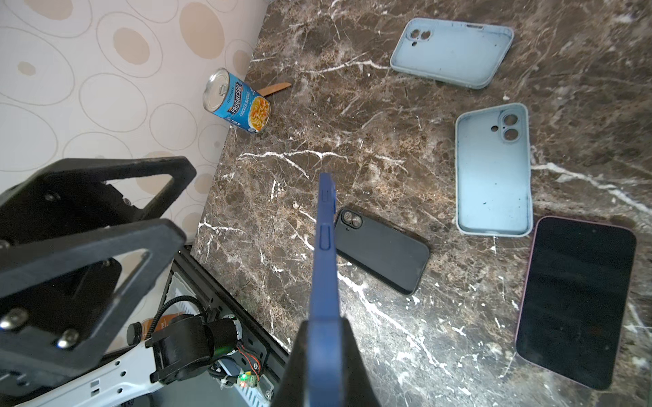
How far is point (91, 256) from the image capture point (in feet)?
0.317

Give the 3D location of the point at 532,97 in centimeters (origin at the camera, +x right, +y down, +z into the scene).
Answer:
(24.8, -11.7, 27.3)

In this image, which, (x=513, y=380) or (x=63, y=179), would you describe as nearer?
(x=63, y=179)

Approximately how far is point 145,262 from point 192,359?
1.117 ft

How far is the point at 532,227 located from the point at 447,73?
218 millimetres

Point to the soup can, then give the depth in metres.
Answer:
(238, 102), 0.449 metres

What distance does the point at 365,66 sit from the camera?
1.322ft

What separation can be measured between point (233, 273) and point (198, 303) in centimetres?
11.6

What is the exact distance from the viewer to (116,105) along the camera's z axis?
0.466 m

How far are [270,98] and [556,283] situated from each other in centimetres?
55.9

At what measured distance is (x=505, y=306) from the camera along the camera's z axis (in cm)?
25.9

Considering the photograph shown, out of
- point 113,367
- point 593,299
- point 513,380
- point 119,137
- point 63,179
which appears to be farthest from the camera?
point 119,137

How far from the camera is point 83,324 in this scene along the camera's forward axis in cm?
11.0

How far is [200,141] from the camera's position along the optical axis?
61.5 cm

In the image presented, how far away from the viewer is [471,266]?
282mm

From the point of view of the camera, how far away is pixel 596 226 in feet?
0.736

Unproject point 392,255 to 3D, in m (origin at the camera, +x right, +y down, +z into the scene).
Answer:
(0.096, 0.074, 0.333)

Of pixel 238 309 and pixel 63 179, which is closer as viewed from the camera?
pixel 63 179
